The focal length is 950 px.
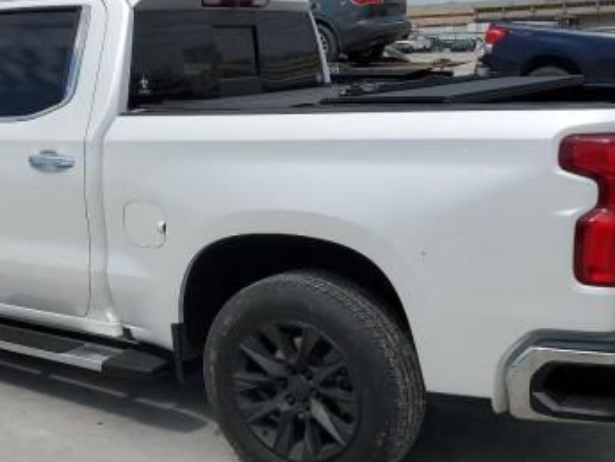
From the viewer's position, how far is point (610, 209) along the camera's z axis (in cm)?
282

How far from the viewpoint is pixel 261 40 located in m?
4.88

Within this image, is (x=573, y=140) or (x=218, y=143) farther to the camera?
(x=218, y=143)

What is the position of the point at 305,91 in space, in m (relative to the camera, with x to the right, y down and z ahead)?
(-0.01, -0.70, 4.85)

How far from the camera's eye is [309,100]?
4.16 meters

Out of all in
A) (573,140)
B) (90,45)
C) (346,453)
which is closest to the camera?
(573,140)

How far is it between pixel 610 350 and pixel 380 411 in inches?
30.3

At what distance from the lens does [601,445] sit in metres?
4.04

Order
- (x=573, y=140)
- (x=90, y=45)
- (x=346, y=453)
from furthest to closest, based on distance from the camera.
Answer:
1. (x=90, y=45)
2. (x=346, y=453)
3. (x=573, y=140)

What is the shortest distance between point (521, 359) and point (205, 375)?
1.26m

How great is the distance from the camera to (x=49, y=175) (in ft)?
12.9

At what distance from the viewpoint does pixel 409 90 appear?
169 inches

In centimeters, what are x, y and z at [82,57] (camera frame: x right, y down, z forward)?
(-94, -72, 393)

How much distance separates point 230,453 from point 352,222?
4.24 ft

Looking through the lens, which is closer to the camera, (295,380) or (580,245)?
(580,245)

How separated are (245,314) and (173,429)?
0.97 metres

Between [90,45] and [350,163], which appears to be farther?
[90,45]

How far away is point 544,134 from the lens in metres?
2.82

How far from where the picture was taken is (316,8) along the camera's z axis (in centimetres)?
1520

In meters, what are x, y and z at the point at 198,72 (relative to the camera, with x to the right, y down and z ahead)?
(-0.50, -0.72, 4.34)

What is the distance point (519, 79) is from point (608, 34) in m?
8.47

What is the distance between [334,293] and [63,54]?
167 centimetres

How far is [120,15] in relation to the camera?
3911 millimetres
